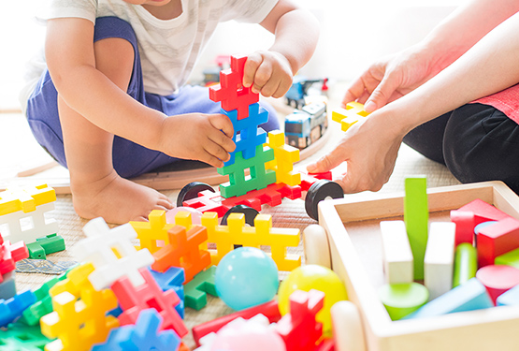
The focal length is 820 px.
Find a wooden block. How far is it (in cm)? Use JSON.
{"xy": [416, 220], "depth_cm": 90.6}
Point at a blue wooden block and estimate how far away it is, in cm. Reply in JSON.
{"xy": [456, 300], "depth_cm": 80.9}
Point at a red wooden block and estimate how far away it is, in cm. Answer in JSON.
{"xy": [243, 314], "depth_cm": 93.2}
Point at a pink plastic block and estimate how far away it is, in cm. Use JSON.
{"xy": [147, 301], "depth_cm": 88.7}
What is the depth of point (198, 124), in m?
1.14
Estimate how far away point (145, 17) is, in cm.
128.6
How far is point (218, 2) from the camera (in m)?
1.39
